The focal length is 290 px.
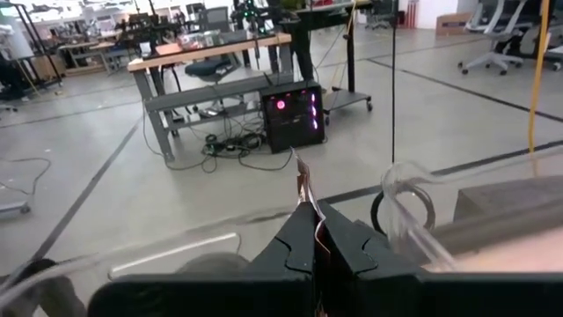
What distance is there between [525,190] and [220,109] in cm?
245.4

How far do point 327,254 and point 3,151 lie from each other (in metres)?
4.251

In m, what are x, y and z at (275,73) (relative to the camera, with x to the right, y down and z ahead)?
(-0.067, -0.721, 2.347)

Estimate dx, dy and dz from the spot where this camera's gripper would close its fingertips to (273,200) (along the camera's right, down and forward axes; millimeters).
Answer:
(-77, 223, 1652)

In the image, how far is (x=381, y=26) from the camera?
4.910 metres

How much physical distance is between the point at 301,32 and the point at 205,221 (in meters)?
1.636

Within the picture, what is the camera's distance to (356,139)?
7.541ft

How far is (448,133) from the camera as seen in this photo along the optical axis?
2.202 m

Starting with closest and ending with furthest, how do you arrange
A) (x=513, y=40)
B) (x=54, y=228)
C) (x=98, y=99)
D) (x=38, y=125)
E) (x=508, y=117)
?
(x=54, y=228), (x=508, y=117), (x=513, y=40), (x=38, y=125), (x=98, y=99)

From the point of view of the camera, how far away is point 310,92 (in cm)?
217.5

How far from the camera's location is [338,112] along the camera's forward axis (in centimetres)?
285.3

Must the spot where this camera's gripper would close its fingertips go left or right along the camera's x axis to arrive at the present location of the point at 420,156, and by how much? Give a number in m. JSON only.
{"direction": "right", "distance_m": 0.943}

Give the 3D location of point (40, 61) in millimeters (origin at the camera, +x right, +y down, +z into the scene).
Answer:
(-4041, -1653, 4665)

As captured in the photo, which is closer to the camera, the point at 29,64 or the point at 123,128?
the point at 123,128

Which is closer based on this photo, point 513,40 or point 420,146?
point 420,146

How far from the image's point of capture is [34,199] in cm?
213.3

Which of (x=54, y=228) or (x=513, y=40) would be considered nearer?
(x=54, y=228)

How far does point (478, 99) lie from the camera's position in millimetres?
2667

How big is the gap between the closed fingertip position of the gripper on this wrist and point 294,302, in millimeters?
75

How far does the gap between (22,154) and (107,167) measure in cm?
129.3

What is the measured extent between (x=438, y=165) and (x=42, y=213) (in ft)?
8.911

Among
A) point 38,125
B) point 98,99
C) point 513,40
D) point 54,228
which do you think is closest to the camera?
point 54,228

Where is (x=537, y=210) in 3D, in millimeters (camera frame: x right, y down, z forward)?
(239, 46, 266)

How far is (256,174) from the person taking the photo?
6.706 ft

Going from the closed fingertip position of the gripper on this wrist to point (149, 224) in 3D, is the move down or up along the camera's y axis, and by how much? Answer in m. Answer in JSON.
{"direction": "down", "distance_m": 0.367}

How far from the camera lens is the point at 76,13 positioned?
4514mm

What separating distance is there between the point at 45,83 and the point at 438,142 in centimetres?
596.0
